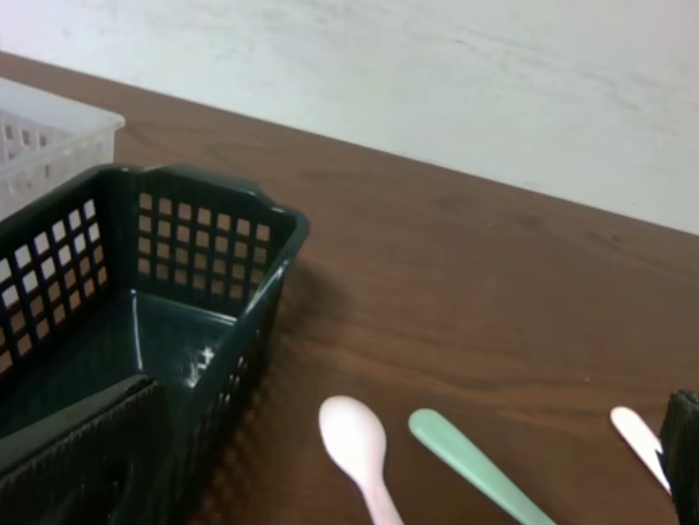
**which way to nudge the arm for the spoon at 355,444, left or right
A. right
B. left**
B

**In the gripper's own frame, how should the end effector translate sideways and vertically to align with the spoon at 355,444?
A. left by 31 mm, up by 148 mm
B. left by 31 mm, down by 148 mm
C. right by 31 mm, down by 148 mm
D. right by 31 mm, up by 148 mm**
B

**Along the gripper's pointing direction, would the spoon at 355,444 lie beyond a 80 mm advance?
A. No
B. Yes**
B

